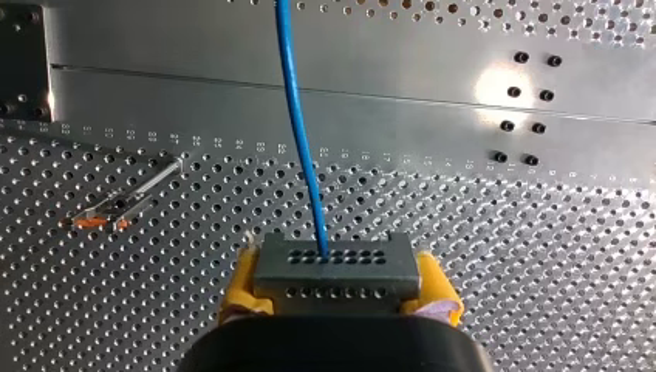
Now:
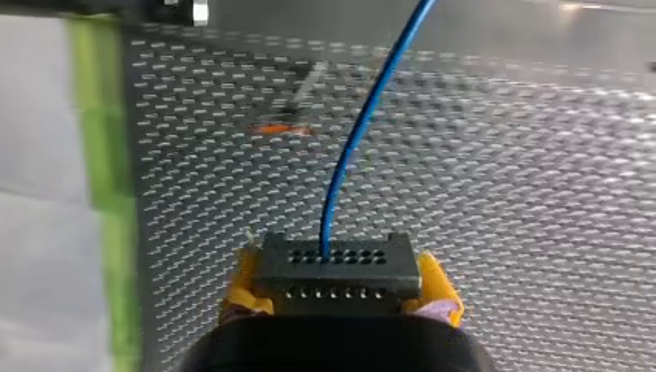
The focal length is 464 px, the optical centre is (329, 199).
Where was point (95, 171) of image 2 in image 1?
out of view
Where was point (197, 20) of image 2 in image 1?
[53, 116]
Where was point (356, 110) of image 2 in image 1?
[221, 200]
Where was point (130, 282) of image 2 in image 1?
out of view
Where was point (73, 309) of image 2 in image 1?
out of view
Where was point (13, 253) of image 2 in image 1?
out of view
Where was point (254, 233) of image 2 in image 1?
[121, 332]
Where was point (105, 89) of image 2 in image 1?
out of view
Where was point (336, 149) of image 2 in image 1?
[203, 239]
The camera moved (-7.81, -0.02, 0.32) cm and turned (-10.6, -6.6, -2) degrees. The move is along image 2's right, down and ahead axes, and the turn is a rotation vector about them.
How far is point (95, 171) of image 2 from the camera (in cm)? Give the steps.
Match in image 1: out of view, so can't triangulate
Estimated depth: about 52.0 cm
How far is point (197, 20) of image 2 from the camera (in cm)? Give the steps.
Match in image 1: (53, 116)
Lens distortion: small
Corrected for the turn = (53, 116) rotated by (10.6, 6.6, 2) degrees = (113, 22)
Disparity in x = 113 - 197 = -84 px
Pixels from centre = 113 - 329 = -216 px
Depth = (focal length * move right - pixels from centre * move ahead) / disparity = (464 * (-7.81) - (-216) * 0.32) / (-84) = (-3623.84 - (-69.12)) / (-84) = -3554.72 / (-84) = 42.3 cm
